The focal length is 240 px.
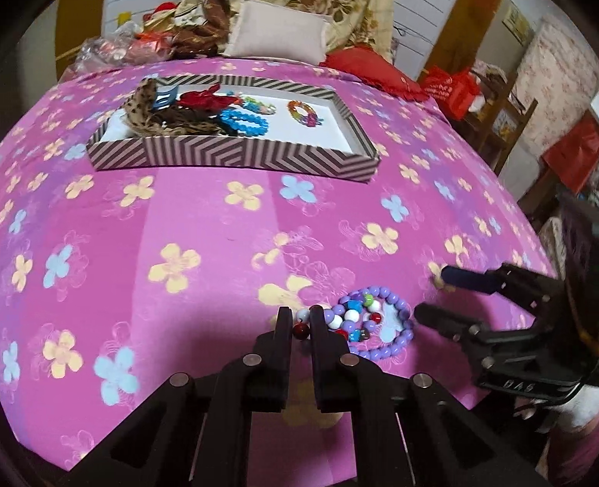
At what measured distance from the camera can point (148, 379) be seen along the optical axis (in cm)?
10.5

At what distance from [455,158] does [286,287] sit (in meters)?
0.525

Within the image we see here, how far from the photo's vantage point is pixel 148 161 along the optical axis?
0.639ft

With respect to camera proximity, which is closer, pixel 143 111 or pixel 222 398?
pixel 222 398

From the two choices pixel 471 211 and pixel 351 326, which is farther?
pixel 471 211

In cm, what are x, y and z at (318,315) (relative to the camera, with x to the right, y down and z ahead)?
(0.9, 3.5, 11.0)

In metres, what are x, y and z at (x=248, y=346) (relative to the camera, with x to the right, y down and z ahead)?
(-0.032, 0.064, 0.135)

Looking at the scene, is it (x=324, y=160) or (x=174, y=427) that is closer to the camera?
(x=174, y=427)

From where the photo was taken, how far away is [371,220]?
22.8 cm

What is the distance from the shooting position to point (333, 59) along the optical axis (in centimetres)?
70.4

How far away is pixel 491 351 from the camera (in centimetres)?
9.1

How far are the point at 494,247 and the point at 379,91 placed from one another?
23.65 inches

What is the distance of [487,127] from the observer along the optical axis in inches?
32.81

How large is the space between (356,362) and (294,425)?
8.1cm

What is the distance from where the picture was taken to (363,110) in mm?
434

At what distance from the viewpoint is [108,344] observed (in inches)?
4.21

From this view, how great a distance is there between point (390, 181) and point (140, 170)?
11.56 inches

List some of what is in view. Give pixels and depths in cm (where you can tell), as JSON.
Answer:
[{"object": "pink flowered cover", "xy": [210, 233], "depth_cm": 17.6}, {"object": "lilac round-bead bracelet", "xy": [394, 343]}]
